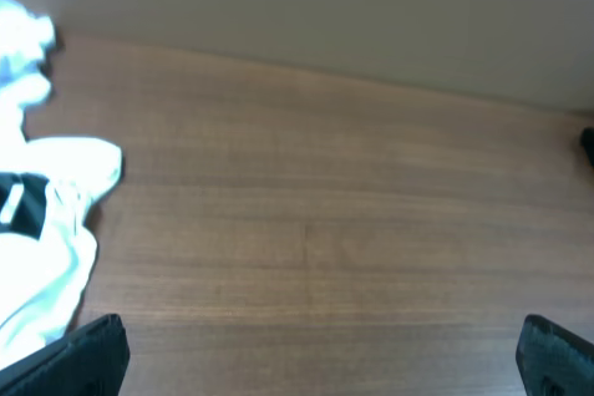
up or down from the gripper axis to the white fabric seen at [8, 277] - Down.
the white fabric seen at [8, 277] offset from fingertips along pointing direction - 14.4cm.
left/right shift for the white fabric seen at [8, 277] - 21.3cm left.
